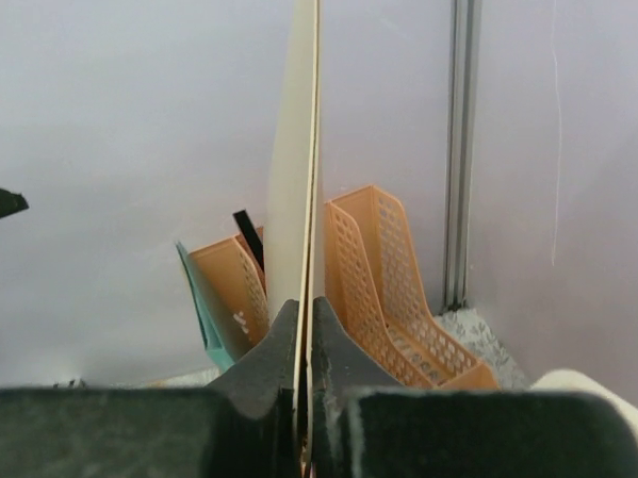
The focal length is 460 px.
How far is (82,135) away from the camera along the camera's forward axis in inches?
24.52

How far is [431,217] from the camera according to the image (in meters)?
0.819

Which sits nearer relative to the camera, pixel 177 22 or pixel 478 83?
pixel 177 22

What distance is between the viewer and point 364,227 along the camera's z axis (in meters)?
0.764

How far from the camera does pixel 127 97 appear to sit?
61.1 cm

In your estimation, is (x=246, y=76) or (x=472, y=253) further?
(x=472, y=253)

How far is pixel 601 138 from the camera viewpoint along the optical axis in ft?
1.546

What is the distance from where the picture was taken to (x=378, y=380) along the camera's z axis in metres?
0.081

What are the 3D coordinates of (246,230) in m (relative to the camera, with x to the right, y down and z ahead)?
(-0.097, -0.011, 0.614)

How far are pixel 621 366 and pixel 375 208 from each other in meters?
0.395

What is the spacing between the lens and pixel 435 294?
35.84 inches

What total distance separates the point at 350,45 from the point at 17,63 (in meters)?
0.429

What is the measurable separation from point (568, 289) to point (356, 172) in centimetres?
34.6

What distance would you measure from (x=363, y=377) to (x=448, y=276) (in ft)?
2.727

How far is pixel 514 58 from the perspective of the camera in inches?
22.73

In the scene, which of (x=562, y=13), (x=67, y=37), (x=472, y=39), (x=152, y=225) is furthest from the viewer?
(x=152, y=225)

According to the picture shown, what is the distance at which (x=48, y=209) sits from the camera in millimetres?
663

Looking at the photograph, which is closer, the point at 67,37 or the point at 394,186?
the point at 67,37

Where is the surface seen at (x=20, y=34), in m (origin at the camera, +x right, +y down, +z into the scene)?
(-0.361, -0.247, 0.550)

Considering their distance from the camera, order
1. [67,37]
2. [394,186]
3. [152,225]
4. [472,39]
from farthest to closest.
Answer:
[394,186]
[152,225]
[472,39]
[67,37]

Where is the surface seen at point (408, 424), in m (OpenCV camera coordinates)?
(0.006, 0.013, 0.032)

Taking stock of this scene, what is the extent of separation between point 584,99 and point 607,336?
26.5 centimetres

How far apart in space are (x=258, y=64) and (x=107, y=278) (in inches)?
16.39
